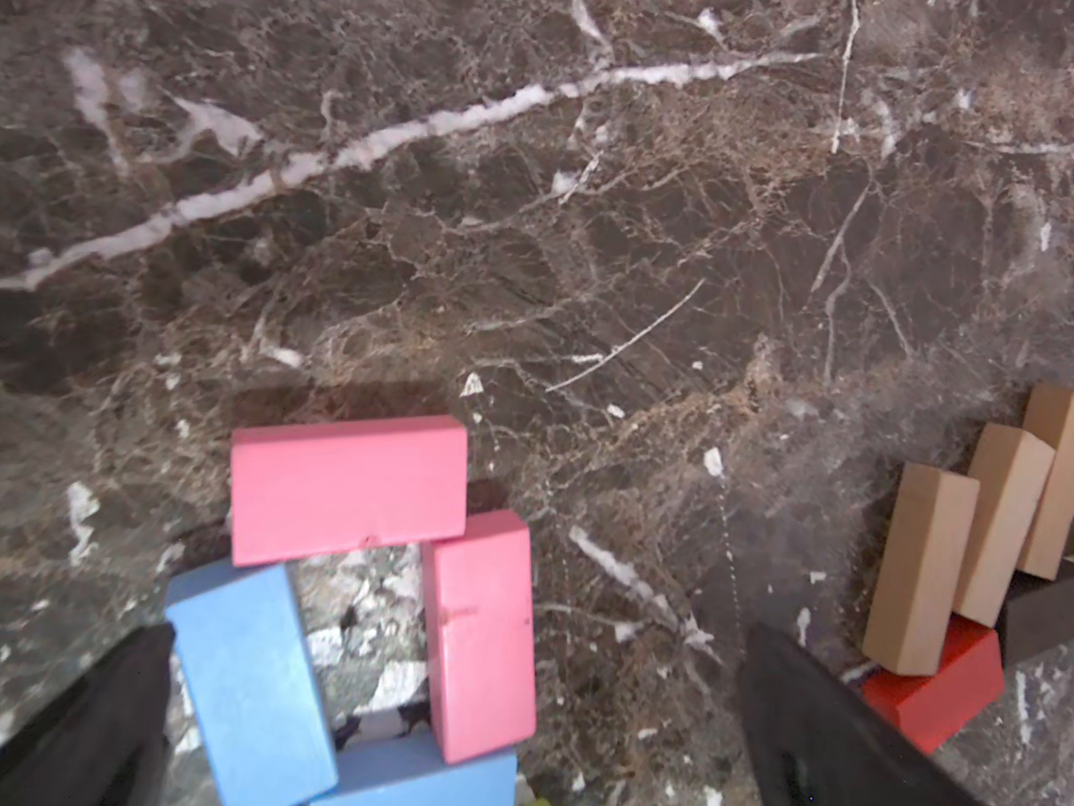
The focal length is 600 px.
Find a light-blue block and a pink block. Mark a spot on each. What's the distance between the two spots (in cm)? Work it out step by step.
Light-blue block: at (231, 608), depth ≈ 14.4 cm
Pink block: at (338, 487), depth ≈ 14.9 cm
Difference in the image plane ≈ 3.6 cm
Depth difference = 14.9 - 14.4 = 0.5 cm
Total distance = √(difference in the image plane² + depth difference²) = √(3.6² + 0.5²) = 3.6 cm
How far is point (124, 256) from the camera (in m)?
0.142
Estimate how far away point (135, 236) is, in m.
0.143
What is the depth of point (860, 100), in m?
0.212
